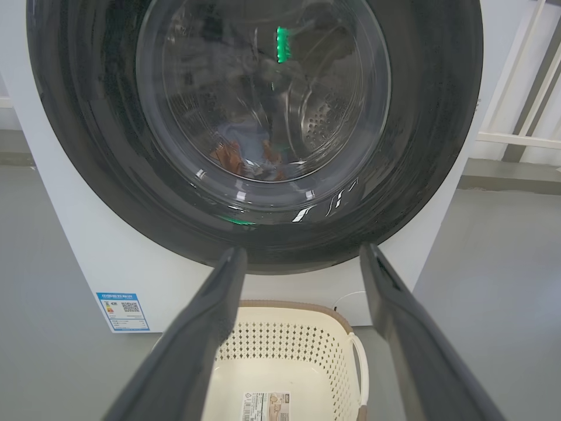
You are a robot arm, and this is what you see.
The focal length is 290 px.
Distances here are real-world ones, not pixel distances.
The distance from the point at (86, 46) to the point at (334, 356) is 52.9 centimetres.
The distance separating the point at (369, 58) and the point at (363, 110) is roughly 6.1 centimetres.
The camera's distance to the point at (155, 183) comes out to 36.3 centimetres.
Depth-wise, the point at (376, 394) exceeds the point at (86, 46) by 20.0 centimetres.
